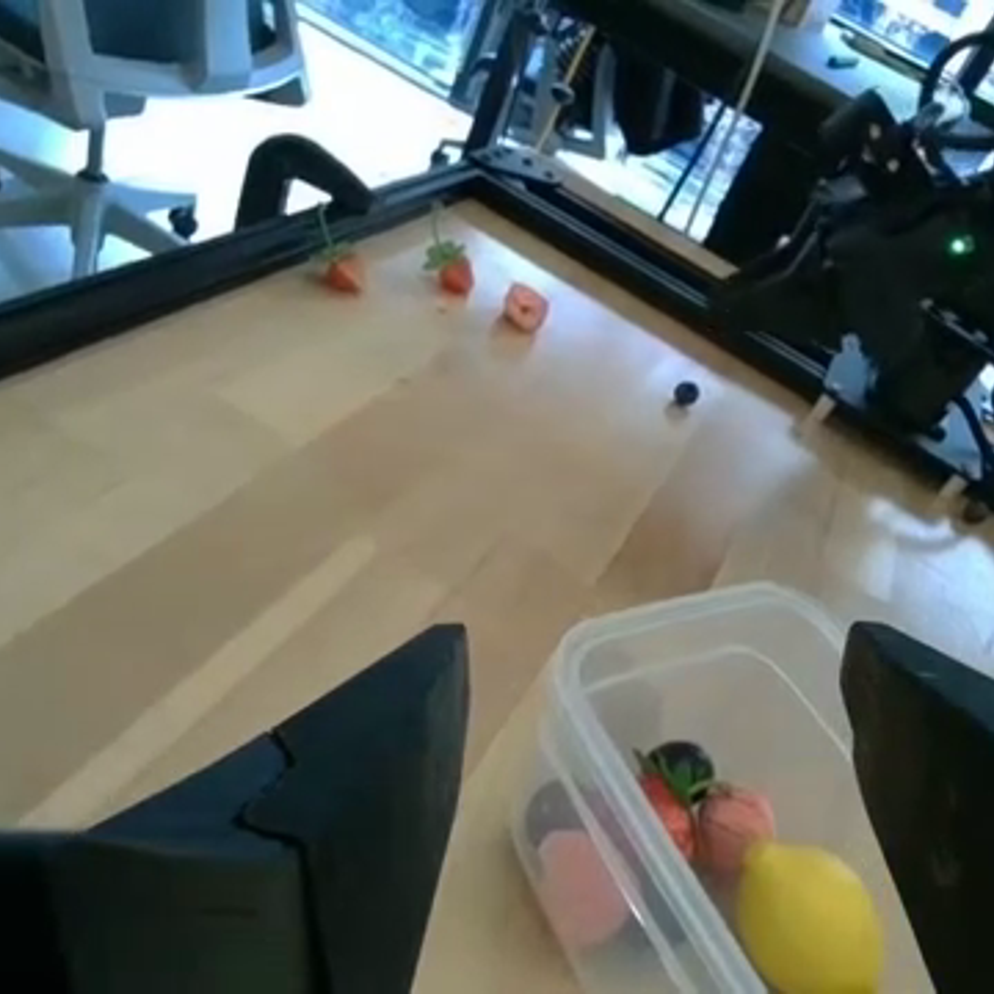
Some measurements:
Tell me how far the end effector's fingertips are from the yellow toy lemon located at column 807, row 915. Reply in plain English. Something like 21.2 centimeters.
